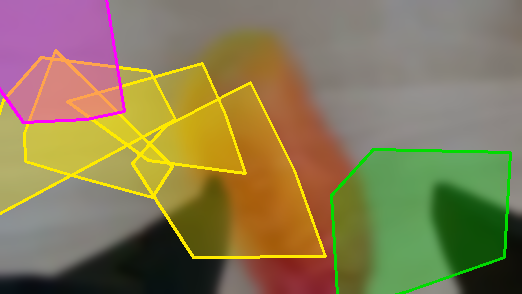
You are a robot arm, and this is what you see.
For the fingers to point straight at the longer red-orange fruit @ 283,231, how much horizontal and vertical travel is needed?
1.4 cm to the left, then 1.6 cm down
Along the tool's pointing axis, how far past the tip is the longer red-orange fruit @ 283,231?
0.5 cm
